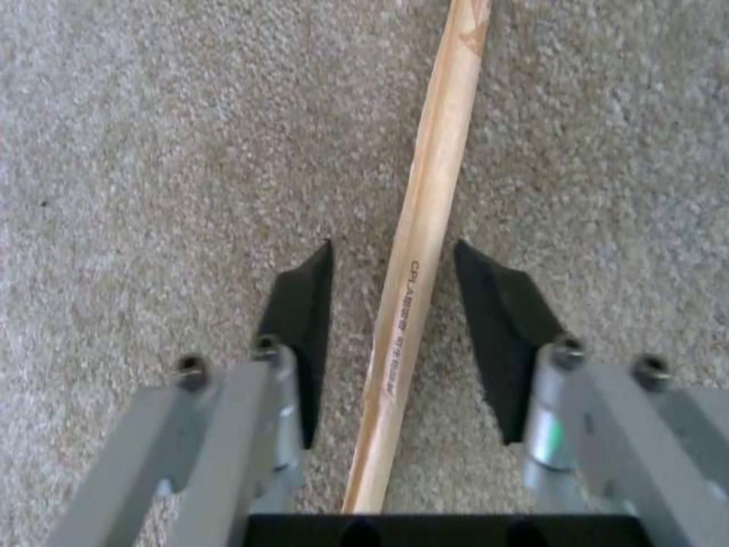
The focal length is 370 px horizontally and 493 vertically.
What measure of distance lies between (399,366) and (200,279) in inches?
3.92

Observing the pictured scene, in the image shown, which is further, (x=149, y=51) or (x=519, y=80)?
(x=149, y=51)

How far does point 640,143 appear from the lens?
12.6 centimetres

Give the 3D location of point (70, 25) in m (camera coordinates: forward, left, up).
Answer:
(0.210, 0.170, 0.106)

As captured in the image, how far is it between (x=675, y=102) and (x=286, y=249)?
15.0 centimetres

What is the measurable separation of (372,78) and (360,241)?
5.3 centimetres

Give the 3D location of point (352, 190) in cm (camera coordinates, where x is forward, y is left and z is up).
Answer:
(15.5, 0.5, 2.5)

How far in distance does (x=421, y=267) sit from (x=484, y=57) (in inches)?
2.65

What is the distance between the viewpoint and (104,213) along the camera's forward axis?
19.2cm

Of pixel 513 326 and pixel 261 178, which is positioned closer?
pixel 513 326

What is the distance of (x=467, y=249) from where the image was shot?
4.62 inches

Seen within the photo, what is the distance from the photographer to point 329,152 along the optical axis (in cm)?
16.0

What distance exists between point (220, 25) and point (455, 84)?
12.1cm

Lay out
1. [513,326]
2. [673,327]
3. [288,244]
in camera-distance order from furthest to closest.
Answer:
[288,244]
[673,327]
[513,326]

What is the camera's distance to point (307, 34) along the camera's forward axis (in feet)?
0.55

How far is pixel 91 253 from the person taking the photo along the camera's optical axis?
0.19 metres

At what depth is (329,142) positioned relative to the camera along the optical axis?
16.0cm

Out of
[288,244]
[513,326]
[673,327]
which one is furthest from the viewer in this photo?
[288,244]

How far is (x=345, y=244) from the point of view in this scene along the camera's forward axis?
15.4 centimetres

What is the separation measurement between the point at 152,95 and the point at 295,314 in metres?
0.16

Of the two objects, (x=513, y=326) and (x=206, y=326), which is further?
(x=206, y=326)

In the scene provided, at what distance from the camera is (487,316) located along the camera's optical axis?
0.10m

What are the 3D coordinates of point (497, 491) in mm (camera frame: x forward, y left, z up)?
(129, -47, -59)
